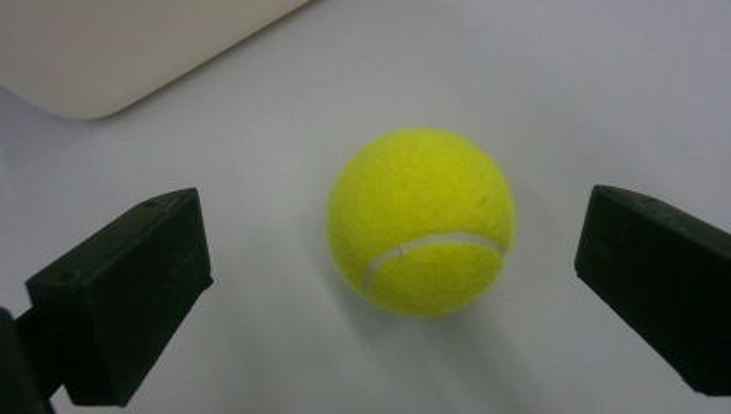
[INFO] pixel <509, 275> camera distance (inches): 6.4
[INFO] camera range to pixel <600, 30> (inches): 8.0
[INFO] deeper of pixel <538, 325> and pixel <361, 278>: pixel <538, 325>
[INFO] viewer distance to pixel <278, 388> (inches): 6.0
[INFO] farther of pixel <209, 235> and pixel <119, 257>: pixel <209, 235>
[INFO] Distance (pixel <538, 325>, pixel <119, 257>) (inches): 6.0
